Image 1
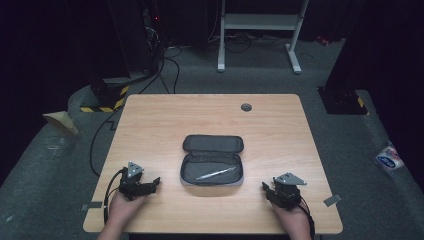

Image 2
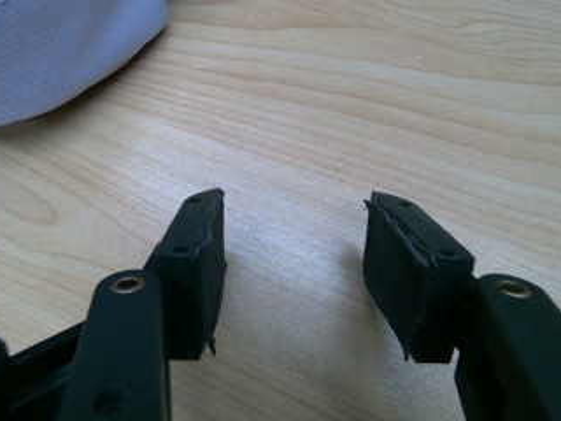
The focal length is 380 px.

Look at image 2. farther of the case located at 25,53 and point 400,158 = point 400,158
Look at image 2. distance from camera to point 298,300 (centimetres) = 10.4
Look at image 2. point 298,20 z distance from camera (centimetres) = 16.6
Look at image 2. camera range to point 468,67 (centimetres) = 15.5
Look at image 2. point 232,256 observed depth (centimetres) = 10.9
